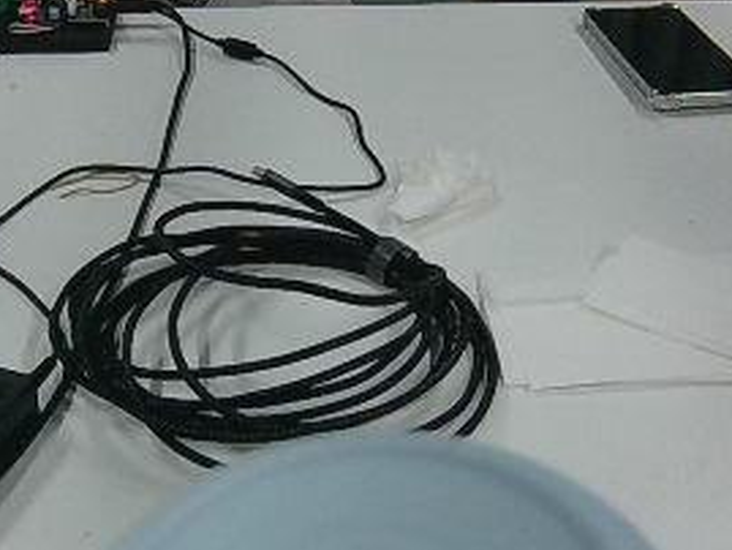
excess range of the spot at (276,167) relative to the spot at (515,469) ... 691 mm
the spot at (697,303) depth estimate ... 708 mm
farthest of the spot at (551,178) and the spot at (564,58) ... the spot at (564,58)
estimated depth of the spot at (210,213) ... 775 mm
